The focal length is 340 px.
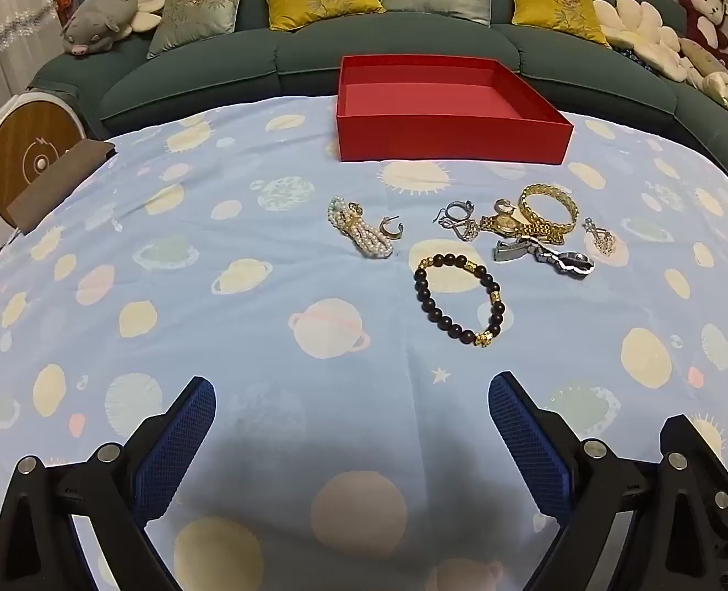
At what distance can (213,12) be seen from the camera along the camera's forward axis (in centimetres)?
86.5

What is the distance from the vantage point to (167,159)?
1.161 feet

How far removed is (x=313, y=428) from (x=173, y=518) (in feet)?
0.32

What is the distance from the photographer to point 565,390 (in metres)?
0.17

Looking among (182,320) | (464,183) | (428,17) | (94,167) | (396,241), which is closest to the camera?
(182,320)

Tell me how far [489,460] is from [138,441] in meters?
0.16

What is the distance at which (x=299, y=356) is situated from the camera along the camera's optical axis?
195mm

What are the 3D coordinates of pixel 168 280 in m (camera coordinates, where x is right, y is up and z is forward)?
(-0.152, 0.011, 0.235)

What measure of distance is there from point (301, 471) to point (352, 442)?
1.21 inches

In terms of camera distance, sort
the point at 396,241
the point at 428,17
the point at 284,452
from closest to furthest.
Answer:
the point at 284,452 → the point at 396,241 → the point at 428,17

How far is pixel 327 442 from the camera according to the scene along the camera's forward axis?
0.540 feet

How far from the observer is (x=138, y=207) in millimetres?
298

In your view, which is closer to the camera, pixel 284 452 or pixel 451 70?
pixel 284 452

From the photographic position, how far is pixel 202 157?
13.54 inches

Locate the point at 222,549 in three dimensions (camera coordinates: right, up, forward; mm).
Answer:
(-71, -130, 127)

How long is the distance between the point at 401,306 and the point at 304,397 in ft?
0.27

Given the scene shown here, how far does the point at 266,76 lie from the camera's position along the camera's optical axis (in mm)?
804

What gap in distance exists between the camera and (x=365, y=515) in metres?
0.14

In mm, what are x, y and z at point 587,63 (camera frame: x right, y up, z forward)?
(706, 713, 705)

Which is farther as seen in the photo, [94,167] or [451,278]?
[94,167]

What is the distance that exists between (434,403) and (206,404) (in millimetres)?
117

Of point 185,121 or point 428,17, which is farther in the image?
point 428,17

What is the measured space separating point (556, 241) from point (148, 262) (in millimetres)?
336
